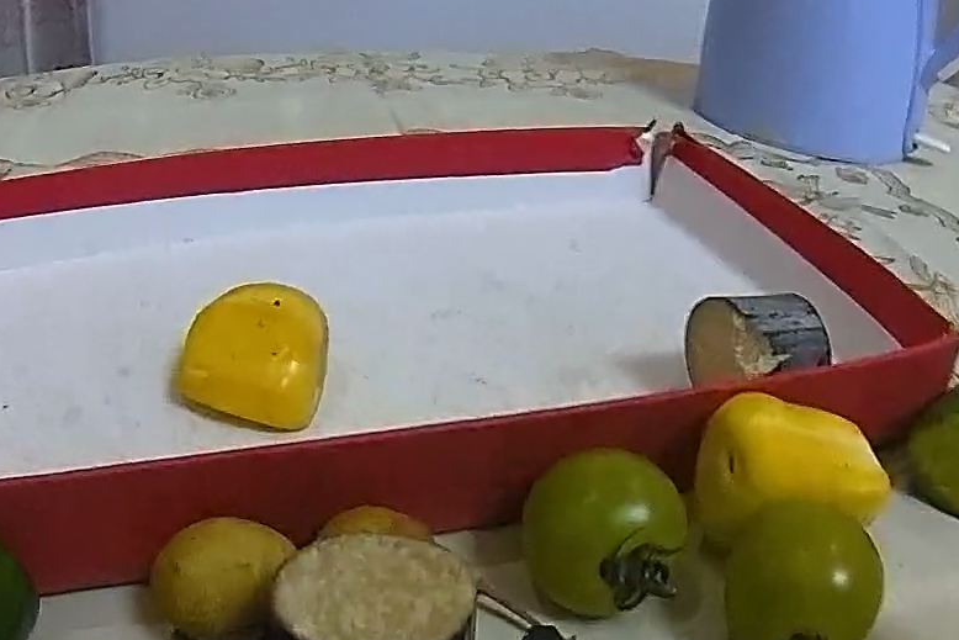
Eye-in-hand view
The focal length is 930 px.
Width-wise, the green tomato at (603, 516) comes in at 1.3 inches.
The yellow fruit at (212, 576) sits 6.5 inches from the camera.
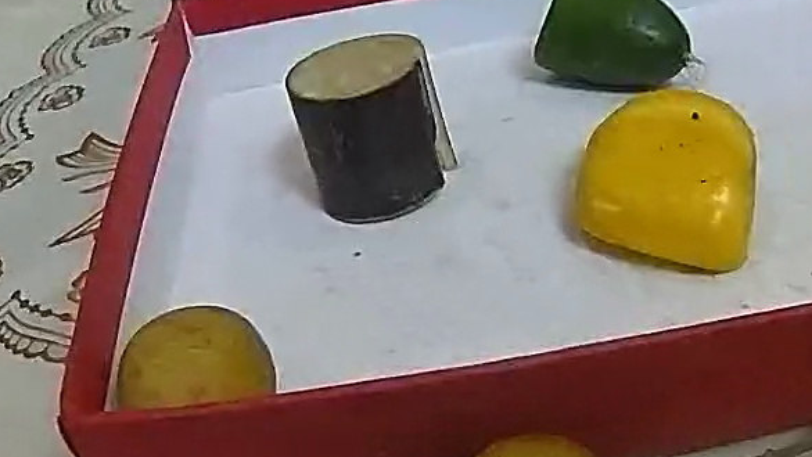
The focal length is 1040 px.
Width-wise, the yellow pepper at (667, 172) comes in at 1.5 inches.
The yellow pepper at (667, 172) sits 8.5 inches from the camera.
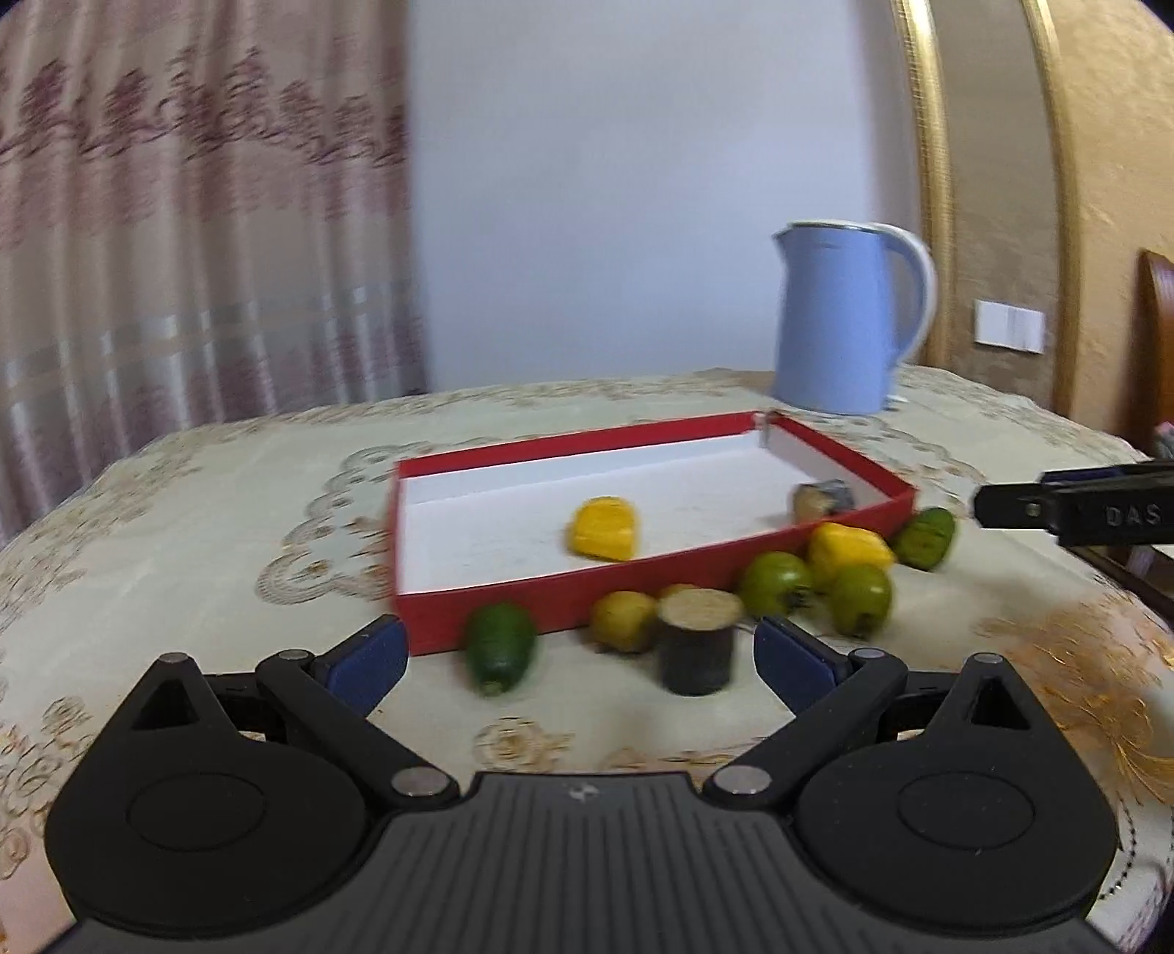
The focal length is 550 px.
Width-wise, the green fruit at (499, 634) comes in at 1.1 inches.
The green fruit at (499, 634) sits 8.5 inches from the camera.
